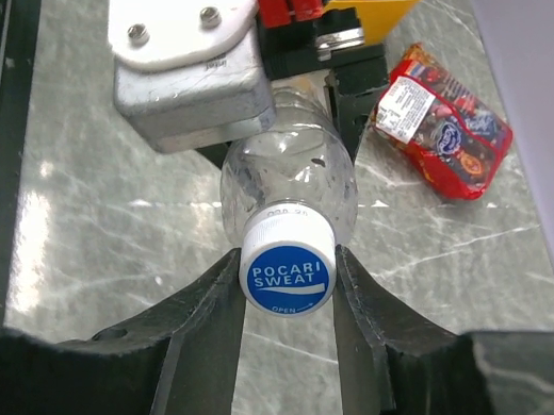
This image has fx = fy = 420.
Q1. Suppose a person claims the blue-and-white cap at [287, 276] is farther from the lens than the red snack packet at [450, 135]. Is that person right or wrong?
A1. Wrong.

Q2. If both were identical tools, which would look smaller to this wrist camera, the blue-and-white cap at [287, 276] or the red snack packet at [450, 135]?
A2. The red snack packet.

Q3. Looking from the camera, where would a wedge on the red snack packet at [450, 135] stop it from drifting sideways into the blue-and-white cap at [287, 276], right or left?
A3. Left.

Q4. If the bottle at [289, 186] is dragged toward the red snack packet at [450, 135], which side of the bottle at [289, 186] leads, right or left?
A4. Right.

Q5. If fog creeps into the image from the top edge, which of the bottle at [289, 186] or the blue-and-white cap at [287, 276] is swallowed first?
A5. The bottle.

